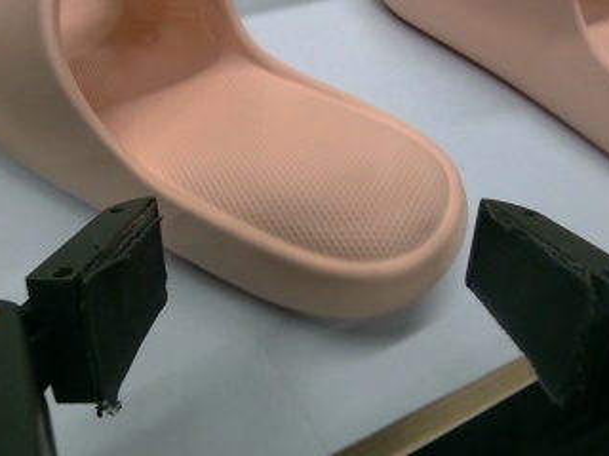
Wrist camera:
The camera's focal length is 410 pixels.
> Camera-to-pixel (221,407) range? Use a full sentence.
The camera is separated from pixel (221,407) by 12.8 centimetres.
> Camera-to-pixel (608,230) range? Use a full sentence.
The camera is separated from pixel (608,230) by 17.4 centimetres.
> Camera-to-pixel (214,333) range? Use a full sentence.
The camera is separated from pixel (214,333) by 14.2 centimetres.
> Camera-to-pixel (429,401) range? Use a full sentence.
The camera is separated from pixel (429,401) by 13.2 centimetres.
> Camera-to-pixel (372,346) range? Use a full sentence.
The camera is separated from pixel (372,346) by 14.2 centimetres.
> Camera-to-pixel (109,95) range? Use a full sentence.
The camera is separated from pixel (109,95) by 17.9 centimetres.
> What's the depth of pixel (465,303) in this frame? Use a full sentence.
The picture puts pixel (465,303) at a depth of 15.2 centimetres.
